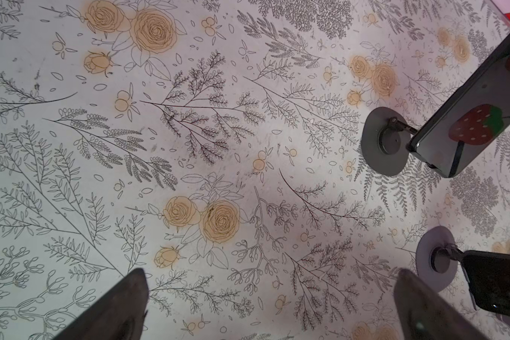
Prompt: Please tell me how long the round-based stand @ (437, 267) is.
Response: approx. 8.1 centimeters

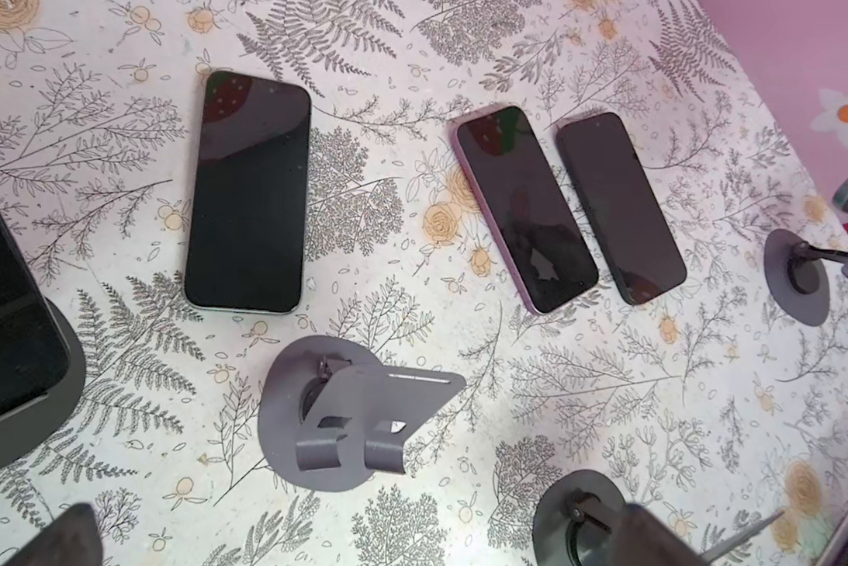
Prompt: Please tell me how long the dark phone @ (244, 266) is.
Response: approx. 14.0 centimeters

